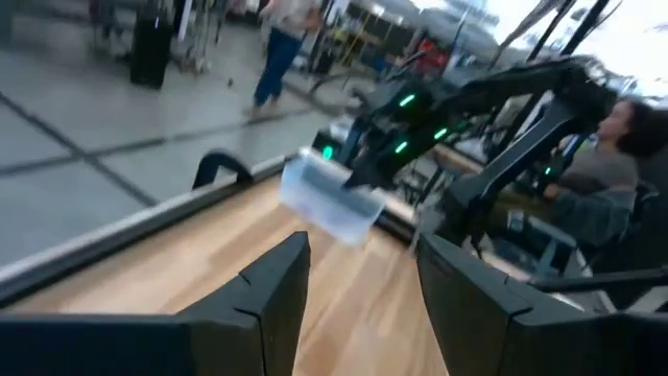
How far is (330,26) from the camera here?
5.361 metres

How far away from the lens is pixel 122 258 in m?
0.383

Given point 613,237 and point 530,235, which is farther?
point 530,235

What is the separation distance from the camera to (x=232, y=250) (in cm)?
47.0

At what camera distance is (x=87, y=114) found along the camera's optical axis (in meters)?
2.238

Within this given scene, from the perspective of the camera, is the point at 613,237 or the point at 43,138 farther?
the point at 43,138

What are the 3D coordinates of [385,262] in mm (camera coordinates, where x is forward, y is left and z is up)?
(599, -88, -127)

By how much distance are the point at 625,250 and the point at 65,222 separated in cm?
341.3

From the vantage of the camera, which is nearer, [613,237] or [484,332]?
[484,332]

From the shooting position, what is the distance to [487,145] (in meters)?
1.901

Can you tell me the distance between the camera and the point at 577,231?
172.2cm

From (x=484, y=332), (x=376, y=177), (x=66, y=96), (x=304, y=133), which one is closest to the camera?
(x=484, y=332)

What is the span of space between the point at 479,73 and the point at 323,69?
5446 mm

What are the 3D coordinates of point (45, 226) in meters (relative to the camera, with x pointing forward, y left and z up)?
(1.387, 1.206, -0.147)

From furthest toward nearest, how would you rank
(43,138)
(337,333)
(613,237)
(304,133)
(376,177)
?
(304,133), (43,138), (613,237), (376,177), (337,333)

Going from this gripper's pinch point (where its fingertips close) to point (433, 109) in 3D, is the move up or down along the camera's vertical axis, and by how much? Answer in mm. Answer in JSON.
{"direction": "up", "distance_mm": 133}

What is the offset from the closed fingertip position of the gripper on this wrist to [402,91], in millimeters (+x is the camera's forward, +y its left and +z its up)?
(344, -79, 153)

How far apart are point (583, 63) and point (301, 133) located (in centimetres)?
326.4

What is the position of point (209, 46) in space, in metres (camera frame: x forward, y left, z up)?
(5.103, 1.927, 2.191)

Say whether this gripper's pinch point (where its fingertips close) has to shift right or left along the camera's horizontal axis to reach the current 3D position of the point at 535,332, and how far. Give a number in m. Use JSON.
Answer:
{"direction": "right", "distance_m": 0.022}

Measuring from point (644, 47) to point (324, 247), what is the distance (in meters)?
5.168

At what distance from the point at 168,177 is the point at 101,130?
596 millimetres

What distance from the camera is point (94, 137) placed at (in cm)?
205.7

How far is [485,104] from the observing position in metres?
0.484

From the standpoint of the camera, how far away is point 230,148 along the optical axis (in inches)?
105.69

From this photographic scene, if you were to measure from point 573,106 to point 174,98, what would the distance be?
3.203 meters

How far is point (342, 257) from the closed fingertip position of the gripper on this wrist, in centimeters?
46.2
